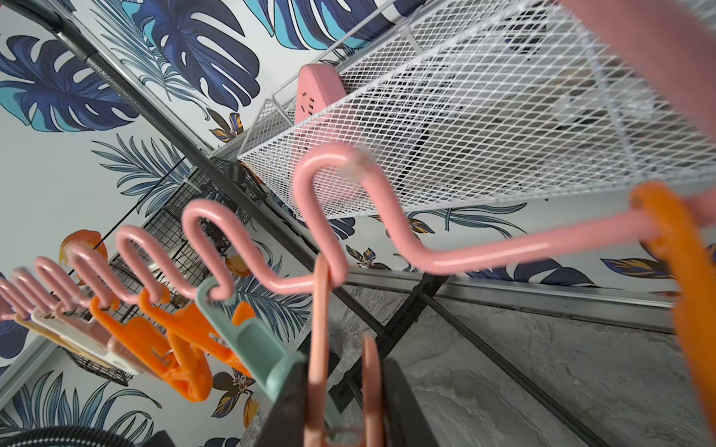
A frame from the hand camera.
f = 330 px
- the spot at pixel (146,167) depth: 63.4 cm
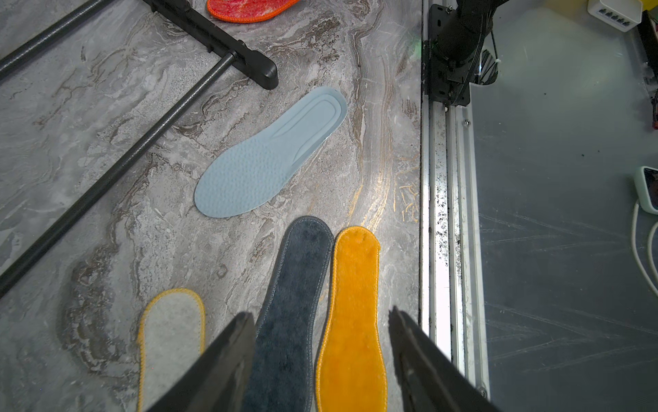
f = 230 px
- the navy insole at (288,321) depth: 26.1 cm
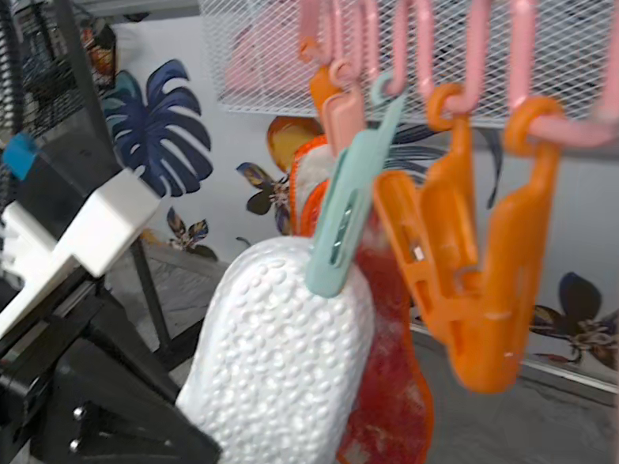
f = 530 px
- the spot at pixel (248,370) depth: 23.0 cm
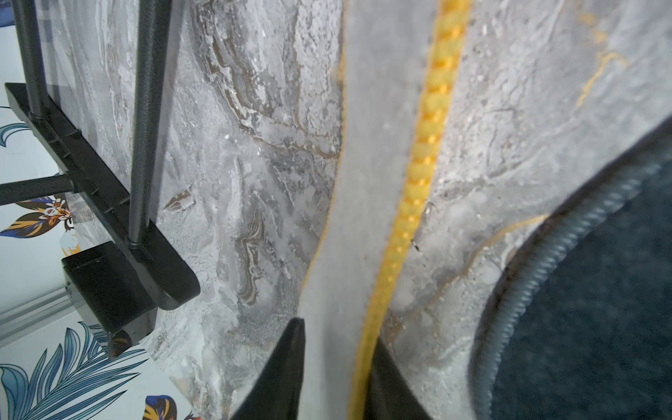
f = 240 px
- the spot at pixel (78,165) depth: 22.7 cm
